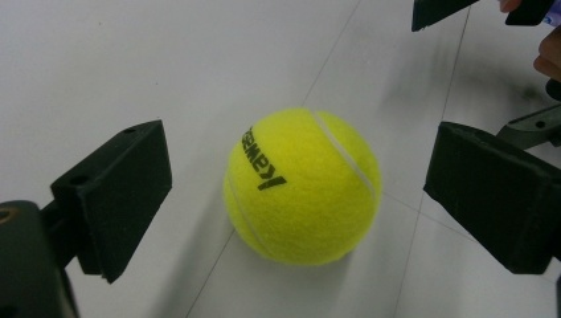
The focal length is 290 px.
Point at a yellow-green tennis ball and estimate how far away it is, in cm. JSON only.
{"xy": [302, 184], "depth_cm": 9.5}
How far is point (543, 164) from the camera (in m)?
0.06
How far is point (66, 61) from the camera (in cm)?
16.4
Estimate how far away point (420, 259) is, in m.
0.16
